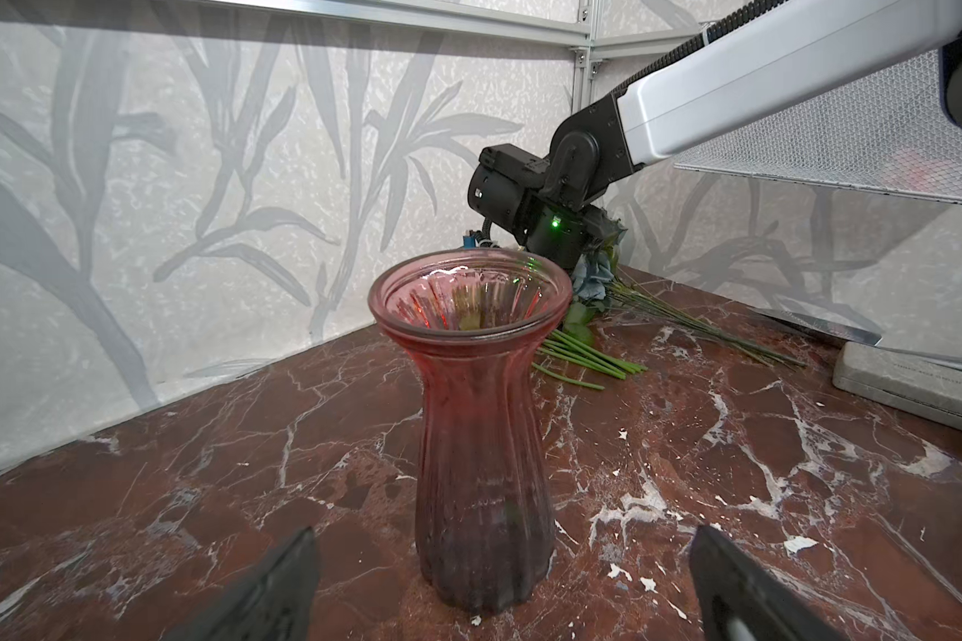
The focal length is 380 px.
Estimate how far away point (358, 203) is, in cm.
56.7
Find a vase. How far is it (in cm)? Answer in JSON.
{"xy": [467, 308], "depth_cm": 22.5}
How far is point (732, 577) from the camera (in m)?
0.08
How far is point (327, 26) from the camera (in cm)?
46.6
